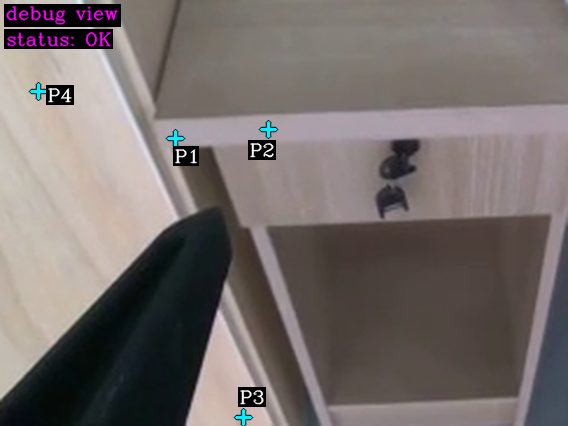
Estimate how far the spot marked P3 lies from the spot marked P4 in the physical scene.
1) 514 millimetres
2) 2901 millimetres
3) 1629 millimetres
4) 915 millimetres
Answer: 1)
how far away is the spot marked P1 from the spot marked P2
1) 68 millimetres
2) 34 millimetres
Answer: 1)
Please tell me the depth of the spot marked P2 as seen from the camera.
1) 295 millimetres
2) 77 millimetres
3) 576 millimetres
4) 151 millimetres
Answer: 3)
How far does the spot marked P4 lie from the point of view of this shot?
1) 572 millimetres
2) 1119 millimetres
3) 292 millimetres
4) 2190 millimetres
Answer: 1)
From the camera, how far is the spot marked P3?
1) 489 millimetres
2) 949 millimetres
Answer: 2)
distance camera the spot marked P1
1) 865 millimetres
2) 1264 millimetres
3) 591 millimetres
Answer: 3)
